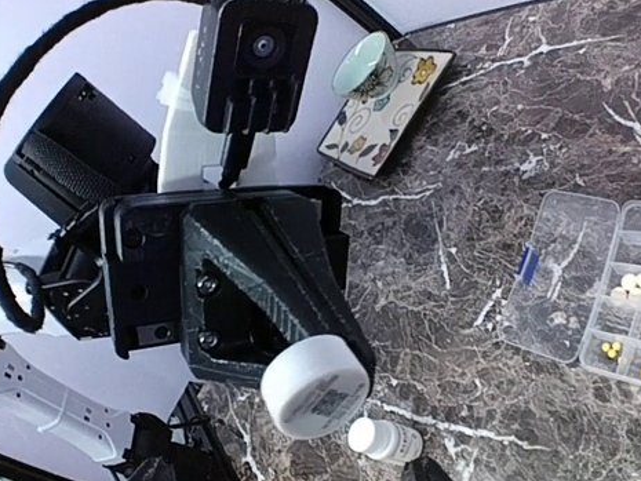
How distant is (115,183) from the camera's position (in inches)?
8.42

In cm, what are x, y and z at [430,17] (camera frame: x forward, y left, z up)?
(71.6, -18.8, 37.0)

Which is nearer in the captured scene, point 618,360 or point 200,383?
point 618,360

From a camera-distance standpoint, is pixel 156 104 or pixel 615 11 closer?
pixel 615 11

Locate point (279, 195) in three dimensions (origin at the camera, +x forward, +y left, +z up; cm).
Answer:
(17.2, 1.5, 1.7)

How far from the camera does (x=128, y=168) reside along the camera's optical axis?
21.6 centimetres

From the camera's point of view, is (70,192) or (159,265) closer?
(159,265)

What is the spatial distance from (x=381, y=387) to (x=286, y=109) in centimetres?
34.4

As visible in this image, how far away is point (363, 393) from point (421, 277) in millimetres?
368

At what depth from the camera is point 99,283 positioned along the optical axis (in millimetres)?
250

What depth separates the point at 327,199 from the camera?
20.5cm

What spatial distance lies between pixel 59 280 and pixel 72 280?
11 mm

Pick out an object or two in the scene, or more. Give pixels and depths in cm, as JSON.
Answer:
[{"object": "small white bottle", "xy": [385, 440], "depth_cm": 34.4}]

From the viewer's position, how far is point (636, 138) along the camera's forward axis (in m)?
0.332

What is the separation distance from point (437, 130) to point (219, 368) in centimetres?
48.1

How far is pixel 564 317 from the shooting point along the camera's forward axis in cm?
32.4

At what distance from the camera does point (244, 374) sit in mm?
148

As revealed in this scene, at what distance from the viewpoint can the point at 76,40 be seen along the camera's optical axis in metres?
0.598
